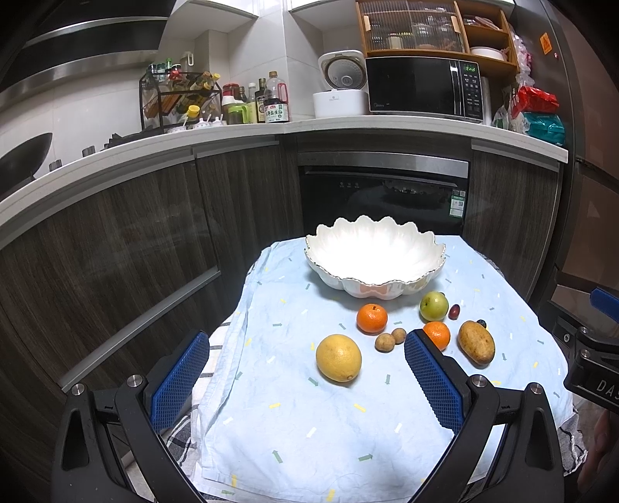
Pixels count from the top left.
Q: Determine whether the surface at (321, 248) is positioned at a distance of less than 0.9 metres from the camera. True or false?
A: True
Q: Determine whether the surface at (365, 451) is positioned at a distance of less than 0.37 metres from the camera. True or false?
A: True
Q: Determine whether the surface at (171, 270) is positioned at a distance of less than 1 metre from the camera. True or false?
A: True
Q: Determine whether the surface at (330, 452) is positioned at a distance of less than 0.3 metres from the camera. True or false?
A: True
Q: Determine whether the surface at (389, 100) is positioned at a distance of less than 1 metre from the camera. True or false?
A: True
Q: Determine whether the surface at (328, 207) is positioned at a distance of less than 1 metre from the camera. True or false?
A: True
